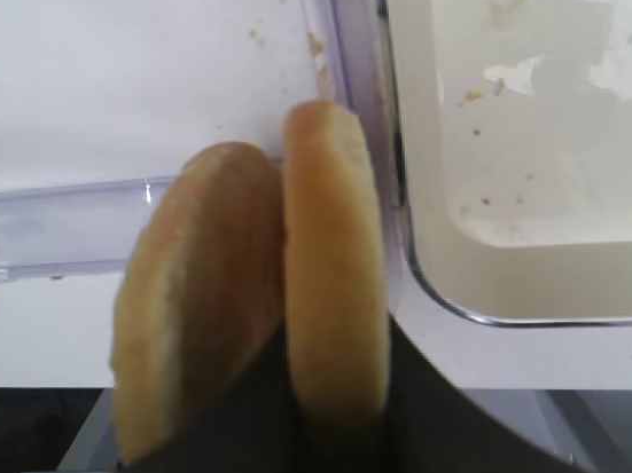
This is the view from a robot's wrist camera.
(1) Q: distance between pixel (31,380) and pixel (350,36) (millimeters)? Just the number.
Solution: 218
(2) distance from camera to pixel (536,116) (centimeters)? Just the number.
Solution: 14.9
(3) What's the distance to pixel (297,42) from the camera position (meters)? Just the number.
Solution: 0.150
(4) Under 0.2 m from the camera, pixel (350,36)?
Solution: Yes
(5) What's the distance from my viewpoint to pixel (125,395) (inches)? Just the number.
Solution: 4.0
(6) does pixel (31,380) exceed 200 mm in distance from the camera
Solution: Yes
